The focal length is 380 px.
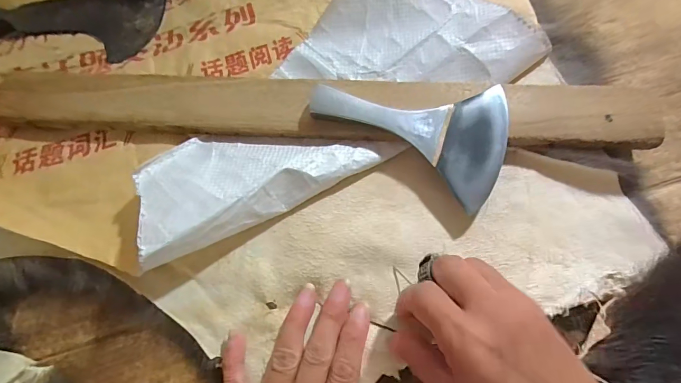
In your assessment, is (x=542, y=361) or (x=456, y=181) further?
(x=456, y=181)

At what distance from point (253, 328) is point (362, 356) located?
73mm

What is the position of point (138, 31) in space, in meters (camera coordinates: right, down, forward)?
(-0.189, -0.151, 0.364)

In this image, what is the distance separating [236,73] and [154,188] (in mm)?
121

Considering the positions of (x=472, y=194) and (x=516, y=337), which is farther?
(x=472, y=194)

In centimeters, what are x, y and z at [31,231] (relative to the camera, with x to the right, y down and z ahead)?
(-20.9, 2.7, 26.9)

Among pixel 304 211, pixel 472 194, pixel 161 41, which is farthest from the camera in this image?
pixel 161 41

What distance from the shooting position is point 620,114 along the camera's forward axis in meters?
0.256

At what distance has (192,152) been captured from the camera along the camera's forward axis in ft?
0.933

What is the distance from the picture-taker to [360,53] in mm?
307

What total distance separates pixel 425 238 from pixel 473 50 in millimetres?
150

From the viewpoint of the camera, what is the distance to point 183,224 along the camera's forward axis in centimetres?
24.1

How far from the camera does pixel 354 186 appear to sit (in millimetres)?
277

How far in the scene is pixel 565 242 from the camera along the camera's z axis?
0.246m

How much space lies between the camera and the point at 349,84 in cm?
28.7

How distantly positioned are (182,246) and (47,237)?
102 mm

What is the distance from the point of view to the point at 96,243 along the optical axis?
10.52 inches

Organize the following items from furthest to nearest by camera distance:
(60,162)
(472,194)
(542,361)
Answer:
(60,162), (472,194), (542,361)

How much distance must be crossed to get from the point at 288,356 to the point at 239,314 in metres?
0.047

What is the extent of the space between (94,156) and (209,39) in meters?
0.135

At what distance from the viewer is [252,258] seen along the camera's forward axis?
267 millimetres

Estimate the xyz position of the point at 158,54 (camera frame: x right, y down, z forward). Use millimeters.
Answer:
(-159, -121, 340)

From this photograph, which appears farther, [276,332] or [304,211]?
[304,211]
